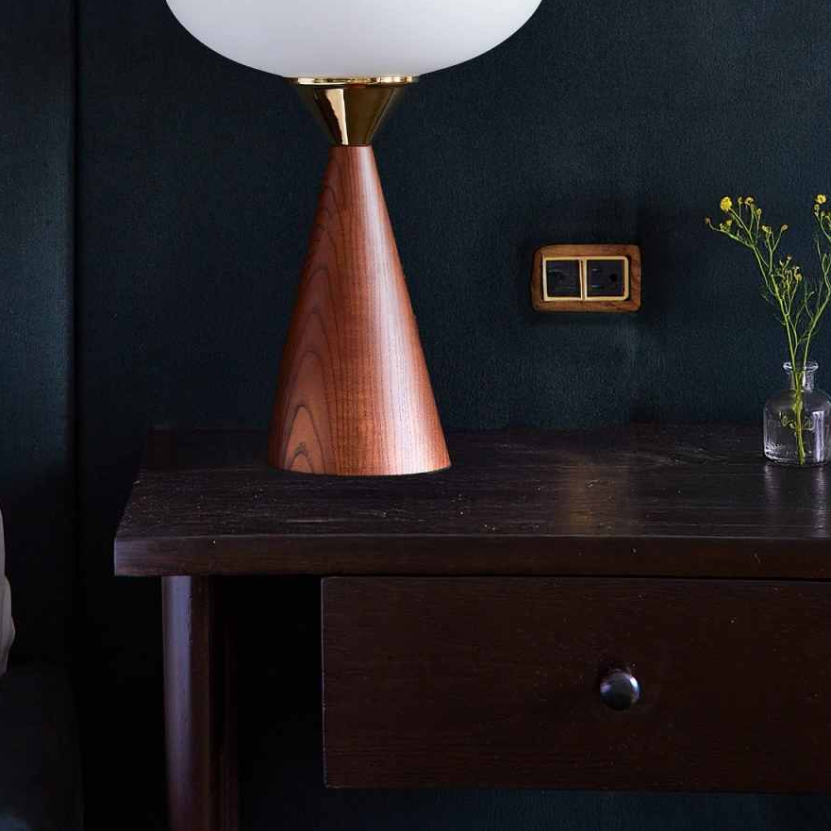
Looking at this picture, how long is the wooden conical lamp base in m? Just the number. 0.27
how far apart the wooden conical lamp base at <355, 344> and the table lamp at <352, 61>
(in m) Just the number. 0.24
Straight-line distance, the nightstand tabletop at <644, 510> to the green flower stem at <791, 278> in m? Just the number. 0.32
